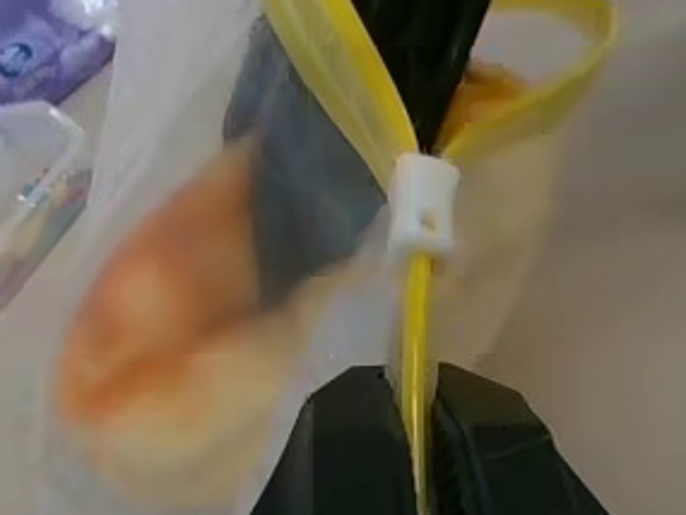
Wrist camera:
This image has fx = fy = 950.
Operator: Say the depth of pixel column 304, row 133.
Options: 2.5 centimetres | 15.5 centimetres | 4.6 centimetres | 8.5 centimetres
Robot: 15.5 centimetres
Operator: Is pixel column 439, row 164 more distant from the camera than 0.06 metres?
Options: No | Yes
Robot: Yes
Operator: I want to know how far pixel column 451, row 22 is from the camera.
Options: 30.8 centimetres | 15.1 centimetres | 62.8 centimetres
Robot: 15.1 centimetres
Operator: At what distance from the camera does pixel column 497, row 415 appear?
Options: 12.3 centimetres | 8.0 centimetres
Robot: 8.0 centimetres
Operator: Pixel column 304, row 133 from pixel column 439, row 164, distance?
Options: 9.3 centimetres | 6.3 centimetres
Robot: 6.3 centimetres
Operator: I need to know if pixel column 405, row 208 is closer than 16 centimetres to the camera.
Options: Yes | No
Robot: Yes
